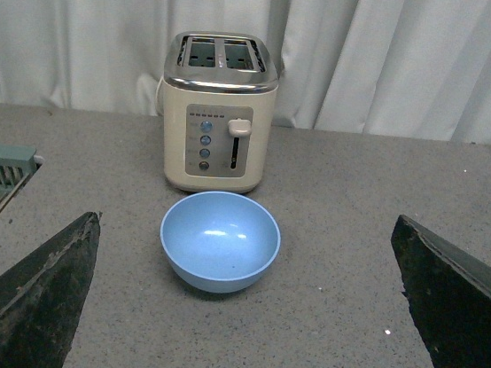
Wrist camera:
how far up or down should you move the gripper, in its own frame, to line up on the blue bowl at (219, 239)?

10 inches down.

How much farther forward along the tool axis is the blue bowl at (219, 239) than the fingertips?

Approx. 10 inches.

